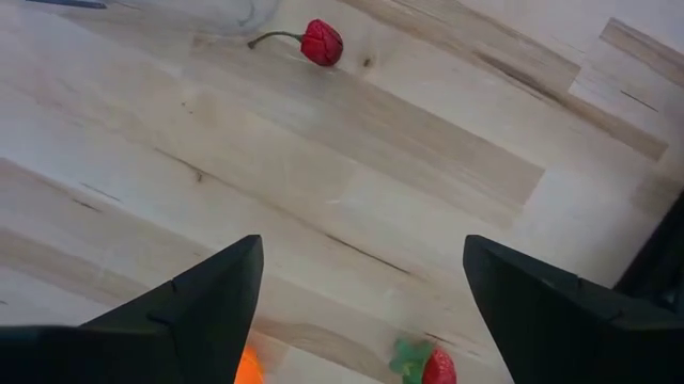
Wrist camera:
### How much must you move, and which ways, to put your fingers on the strawberry at (x=439, y=366)?
a. left: 0.049 m; up: 0.119 m; forward: 0.064 m b. right: 0.049 m; down: 0.119 m; forward: 0.064 m c. right: 0.049 m; up: 0.119 m; forward: 0.064 m d. left: 0.049 m; down: 0.119 m; forward: 0.064 m
b

### After going 0.05 m forward, am I still short of the cherry at (x=320, y=43)?
a. Yes b. No
a

### How much left-right adjustment before the fingers are lined up with the cherry at (x=320, y=43)?
a. right: 0.021 m b. left: 0.021 m
b

### Based on the hand-eye camera, up or down to aim at the cherry at (x=320, y=43)?
a. up b. down
a

